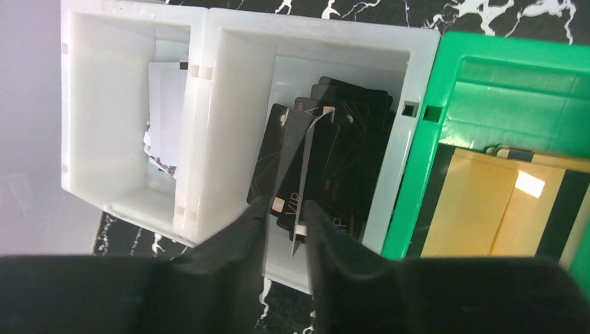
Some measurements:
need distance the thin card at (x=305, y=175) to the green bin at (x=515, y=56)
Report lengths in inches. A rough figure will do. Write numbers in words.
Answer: Six inches.
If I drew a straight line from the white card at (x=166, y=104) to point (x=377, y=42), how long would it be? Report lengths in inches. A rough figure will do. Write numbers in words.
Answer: Eight inches.
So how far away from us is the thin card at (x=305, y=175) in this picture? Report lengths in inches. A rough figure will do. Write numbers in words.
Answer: Nine inches.
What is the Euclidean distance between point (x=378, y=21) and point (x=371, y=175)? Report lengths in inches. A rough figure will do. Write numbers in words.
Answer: Four inches.
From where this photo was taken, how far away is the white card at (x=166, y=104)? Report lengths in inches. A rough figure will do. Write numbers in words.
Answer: Eleven inches.
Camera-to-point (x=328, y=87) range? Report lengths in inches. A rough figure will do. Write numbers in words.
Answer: Eight inches.
